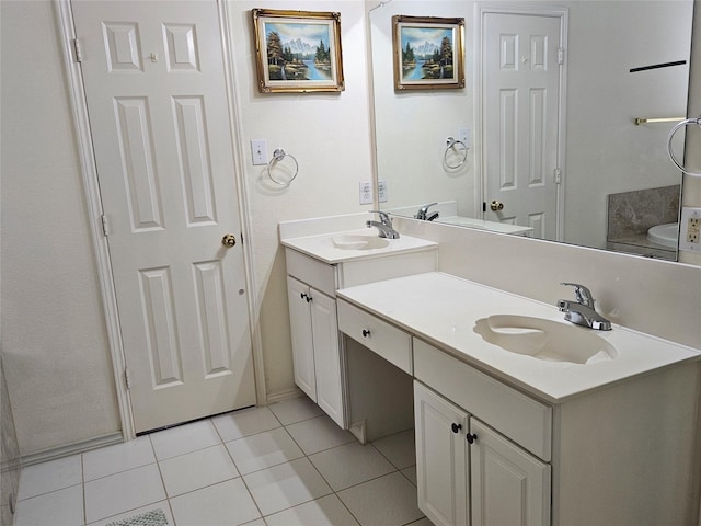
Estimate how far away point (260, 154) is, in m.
2.807
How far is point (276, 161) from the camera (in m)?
2.846
